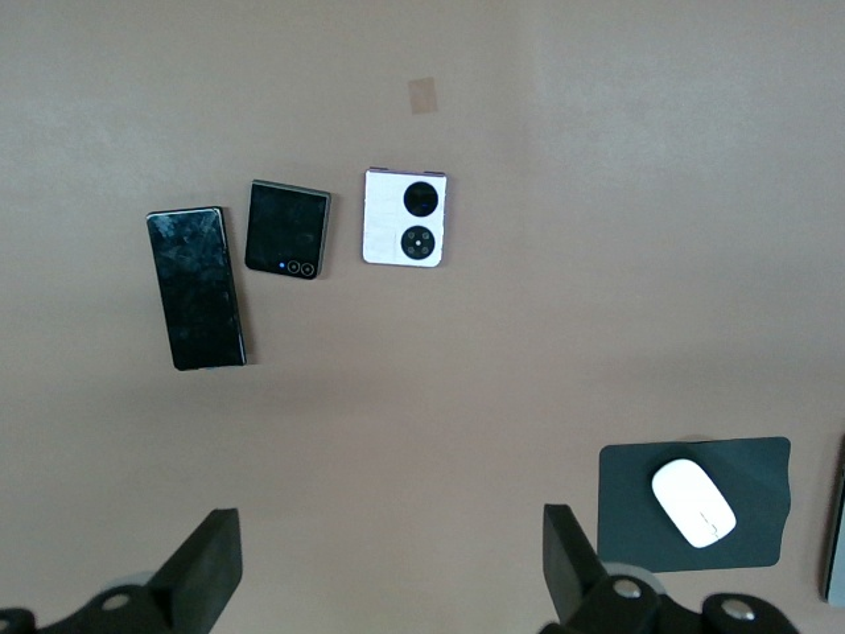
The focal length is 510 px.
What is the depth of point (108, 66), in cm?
45.6
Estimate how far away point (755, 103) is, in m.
0.463
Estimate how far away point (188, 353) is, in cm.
50.6
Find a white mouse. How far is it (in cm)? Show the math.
Position in the image: (693, 502)
Edges: (665, 465), (720, 538)
Apparent size = sqrt((720 - 665)^2 + (538 - 465)^2) = 91 px
Actual size ≈ 10.1 cm
Distance = focal length * actual size / apparent size = 510 * 10.1 / 91 = 56.6 cm
